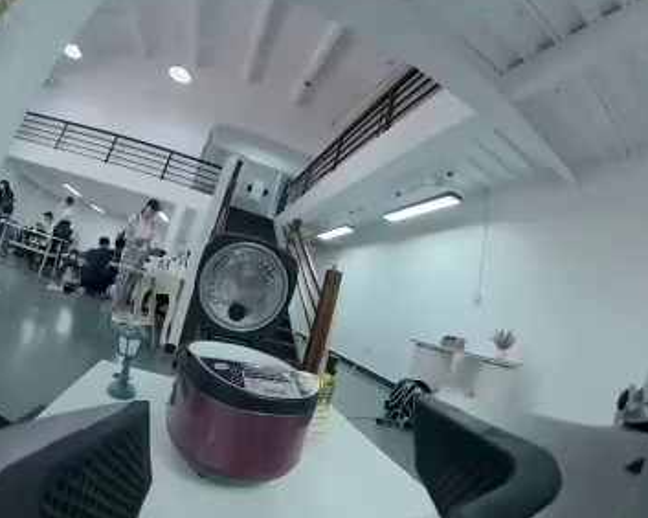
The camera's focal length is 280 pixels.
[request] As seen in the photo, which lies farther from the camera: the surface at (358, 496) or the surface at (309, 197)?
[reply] the surface at (309, 197)
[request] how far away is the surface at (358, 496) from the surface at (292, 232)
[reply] 4.71 metres
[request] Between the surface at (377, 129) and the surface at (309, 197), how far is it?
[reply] 1.83 metres
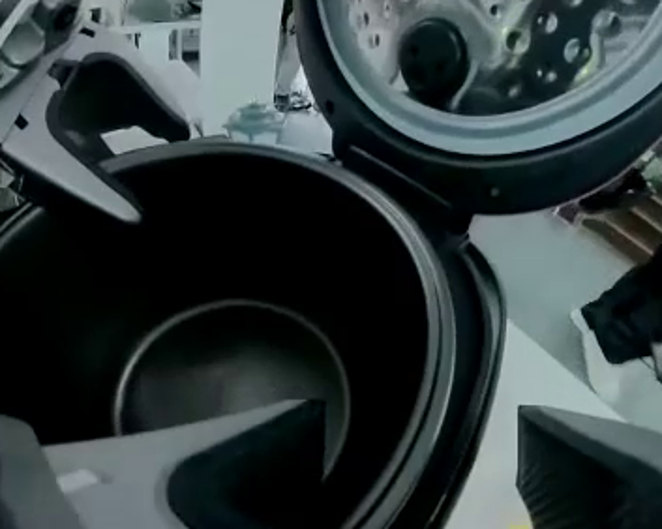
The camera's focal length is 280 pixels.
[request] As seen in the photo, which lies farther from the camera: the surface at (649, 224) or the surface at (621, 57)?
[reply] the surface at (649, 224)
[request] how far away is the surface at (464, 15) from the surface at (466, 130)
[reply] 0.06 metres
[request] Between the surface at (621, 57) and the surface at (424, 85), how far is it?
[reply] 0.10 metres
